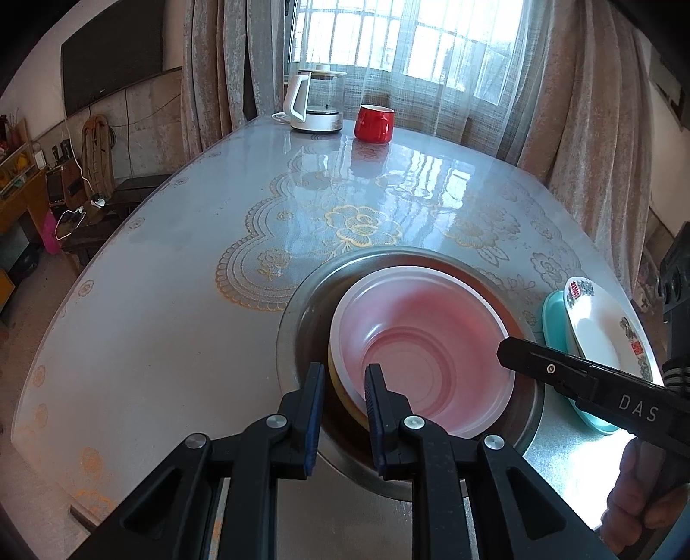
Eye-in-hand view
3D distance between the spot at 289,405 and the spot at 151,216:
354mm.
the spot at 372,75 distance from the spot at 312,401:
1164mm.
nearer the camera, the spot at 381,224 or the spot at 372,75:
The spot at 381,224.
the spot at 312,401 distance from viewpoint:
91mm.
